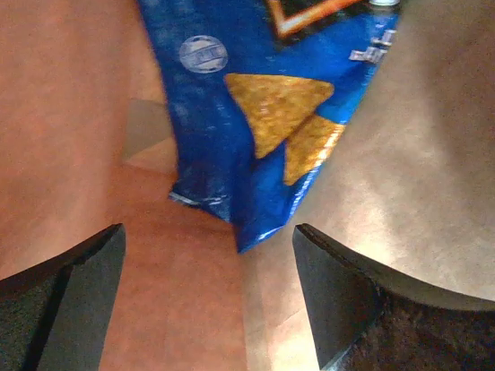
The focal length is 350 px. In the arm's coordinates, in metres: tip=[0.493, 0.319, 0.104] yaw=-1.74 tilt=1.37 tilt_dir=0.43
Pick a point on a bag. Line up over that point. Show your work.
Bag: pixel (268, 55)
Where the gripper would land: (377, 229)
Offset right in the image ≈ -0.033 m
Offset up in the image ≈ 0.101 m
Image right, in the arm's axes = (cos(yaw), sin(yaw)) = (cos(-1.74), sin(-1.74)) = (-0.168, -0.986)
Image up, in the arm's axes = (-sin(yaw), cos(yaw)) = (0.986, -0.168)
Move = offset right · image right + offset up · image up = -0.033 · (-0.168, -0.986) + 0.101 · (0.986, -0.168) = (0.105, 0.016) m
Target = tip + move = (0.493, 0.319) + (0.105, 0.016) = (0.598, 0.335) m
Length of the move = √(0.105² + 0.016²) = 0.106 m
Lined up before the move (within 0.02 m)? 0.106 ≥ 0.02, so no
